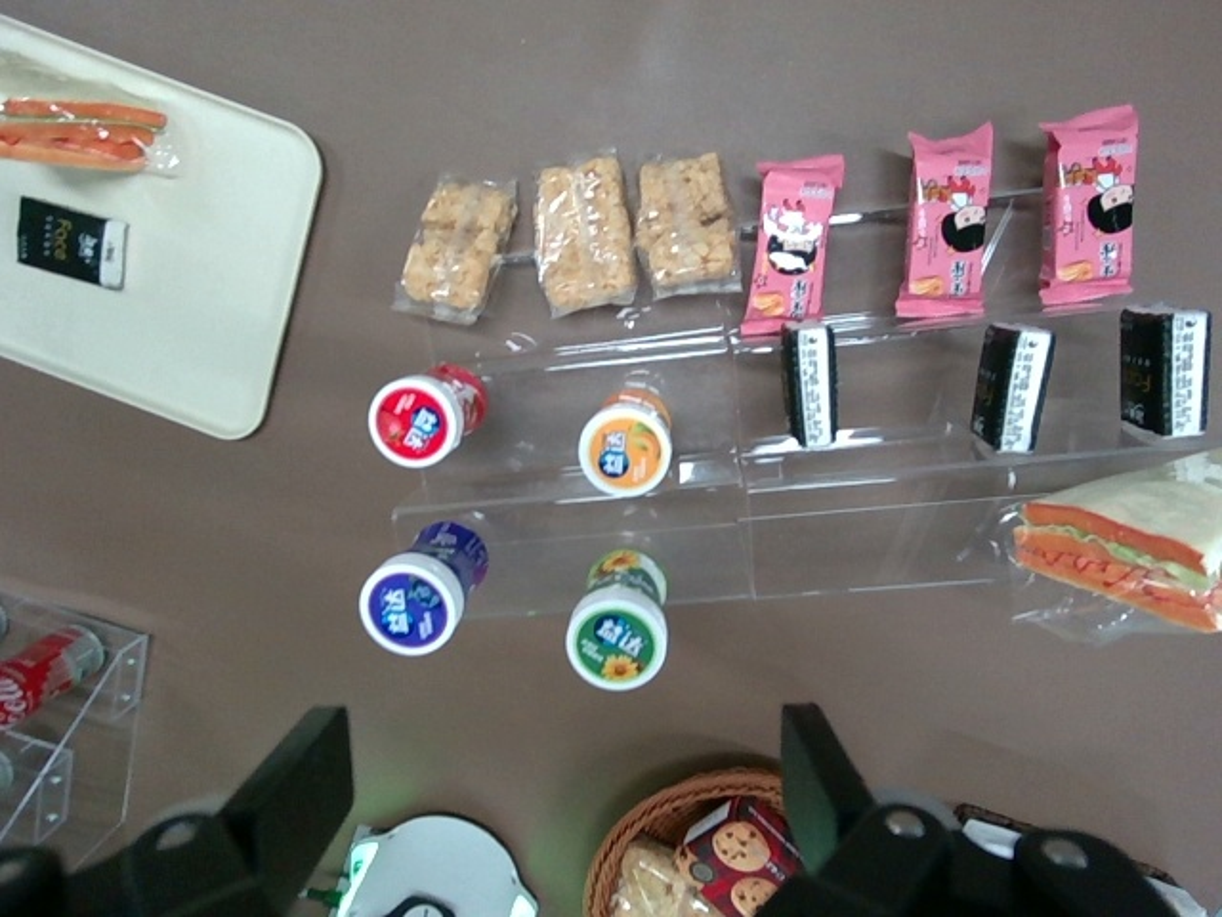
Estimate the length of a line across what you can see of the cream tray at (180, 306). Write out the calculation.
Physical size: about 27.1 cm
Edge pixels: (71, 382), (182, 85)
Apparent size = sqrt((182 - 71)^2 + (382 - 85)^2) = 317 px
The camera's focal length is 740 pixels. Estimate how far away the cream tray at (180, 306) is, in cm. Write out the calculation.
Depth = focal length * physical size / apparent size = 740 * 27.1 / 317 = 63.3 cm
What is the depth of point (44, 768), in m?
0.69
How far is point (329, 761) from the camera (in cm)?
12.9
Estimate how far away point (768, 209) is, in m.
0.50
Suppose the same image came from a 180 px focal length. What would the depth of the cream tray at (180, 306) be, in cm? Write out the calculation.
Depth = focal length * physical size / apparent size = 180 * 27.1 / 317 = 15.4 cm
